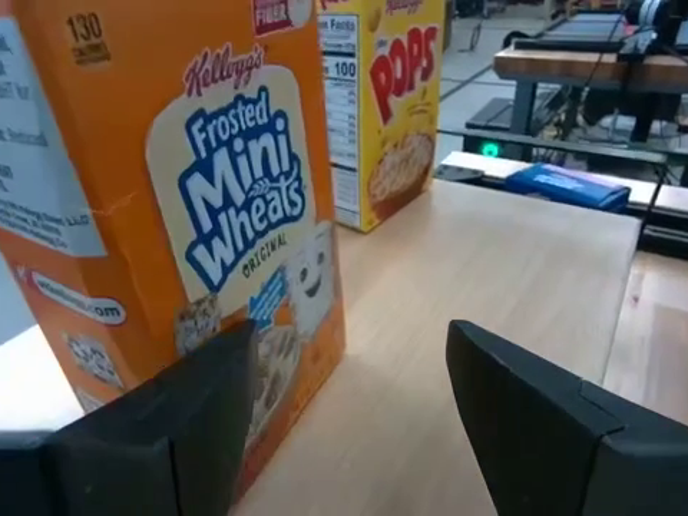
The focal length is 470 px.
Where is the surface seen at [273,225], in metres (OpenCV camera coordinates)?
(-0.016, -0.007, 0.106)

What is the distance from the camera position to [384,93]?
0.209m

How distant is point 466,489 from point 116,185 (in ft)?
0.370

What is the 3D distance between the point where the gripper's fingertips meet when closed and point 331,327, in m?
0.038

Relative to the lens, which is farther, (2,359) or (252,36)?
(2,359)

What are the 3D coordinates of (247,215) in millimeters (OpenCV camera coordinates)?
(-20, -9, 97)

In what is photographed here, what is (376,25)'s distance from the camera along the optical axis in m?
0.190

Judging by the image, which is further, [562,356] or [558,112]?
[558,112]

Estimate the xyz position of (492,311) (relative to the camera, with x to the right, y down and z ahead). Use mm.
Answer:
(58, 21, 185)

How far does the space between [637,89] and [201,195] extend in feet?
4.827

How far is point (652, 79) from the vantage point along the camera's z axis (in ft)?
4.013

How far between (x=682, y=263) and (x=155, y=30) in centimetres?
53.6

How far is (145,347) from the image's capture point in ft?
0.268

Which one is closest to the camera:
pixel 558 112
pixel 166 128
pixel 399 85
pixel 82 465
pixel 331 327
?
pixel 82 465

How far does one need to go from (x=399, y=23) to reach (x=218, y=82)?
147mm

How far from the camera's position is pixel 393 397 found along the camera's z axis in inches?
5.88

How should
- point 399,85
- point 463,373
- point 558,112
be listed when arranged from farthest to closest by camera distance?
point 558,112, point 399,85, point 463,373

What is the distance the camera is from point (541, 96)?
4.968 ft

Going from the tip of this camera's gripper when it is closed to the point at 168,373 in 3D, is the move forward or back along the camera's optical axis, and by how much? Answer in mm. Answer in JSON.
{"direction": "back", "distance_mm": 34}

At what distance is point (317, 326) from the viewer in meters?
0.138

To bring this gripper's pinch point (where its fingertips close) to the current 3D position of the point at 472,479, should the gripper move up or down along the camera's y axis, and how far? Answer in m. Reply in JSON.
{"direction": "down", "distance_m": 0.040}

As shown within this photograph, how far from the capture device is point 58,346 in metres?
0.100

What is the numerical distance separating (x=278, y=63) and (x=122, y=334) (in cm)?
6.2

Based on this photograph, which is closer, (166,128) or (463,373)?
(166,128)

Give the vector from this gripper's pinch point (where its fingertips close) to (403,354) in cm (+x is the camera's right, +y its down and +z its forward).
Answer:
(1.7, 1.4, 5.6)

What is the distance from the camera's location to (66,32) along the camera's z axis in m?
0.056

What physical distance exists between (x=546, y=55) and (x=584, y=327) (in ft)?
4.683
